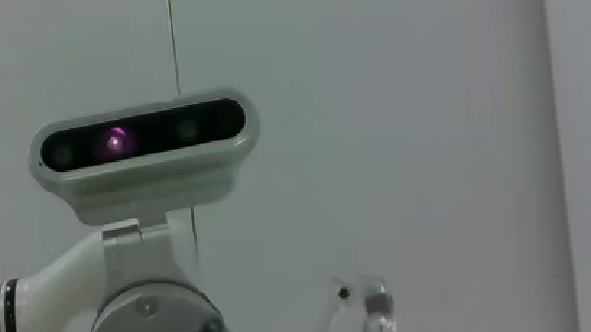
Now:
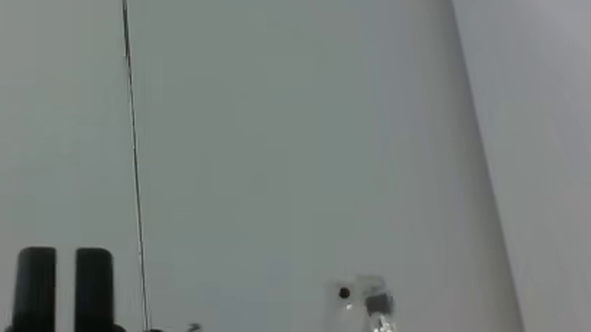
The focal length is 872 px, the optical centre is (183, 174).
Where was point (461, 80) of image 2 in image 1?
out of view
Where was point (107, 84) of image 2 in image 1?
out of view
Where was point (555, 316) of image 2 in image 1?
[580, 25]
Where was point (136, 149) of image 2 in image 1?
out of view
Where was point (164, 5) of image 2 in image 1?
out of view
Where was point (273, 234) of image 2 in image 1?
out of view
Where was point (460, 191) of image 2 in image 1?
out of view
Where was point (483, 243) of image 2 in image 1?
out of view
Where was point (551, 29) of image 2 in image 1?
out of view
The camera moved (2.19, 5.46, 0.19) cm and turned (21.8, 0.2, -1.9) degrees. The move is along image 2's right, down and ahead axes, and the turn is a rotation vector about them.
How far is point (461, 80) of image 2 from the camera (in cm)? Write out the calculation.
In image 1: out of view, so can't triangulate
Depth by eye ≈ 93.8 cm
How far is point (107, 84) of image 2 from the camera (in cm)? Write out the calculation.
In image 1: out of view, so can't triangulate
Depth by eye ≈ 89.3 cm
